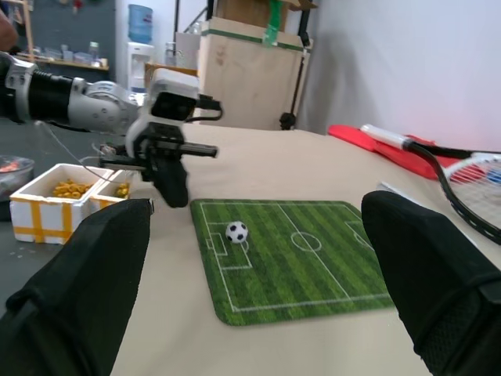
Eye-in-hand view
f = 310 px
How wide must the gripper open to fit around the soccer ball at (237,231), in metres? The soccer ball at (237,231): about 0.022 metres.
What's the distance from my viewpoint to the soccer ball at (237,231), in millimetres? Close to 302 millimetres.
